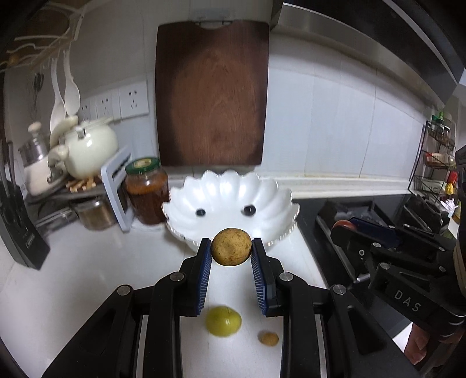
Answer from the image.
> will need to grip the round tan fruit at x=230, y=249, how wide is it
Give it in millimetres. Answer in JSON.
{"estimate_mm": 25}
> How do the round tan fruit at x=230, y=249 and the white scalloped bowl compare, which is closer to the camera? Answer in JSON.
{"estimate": "round tan fruit"}
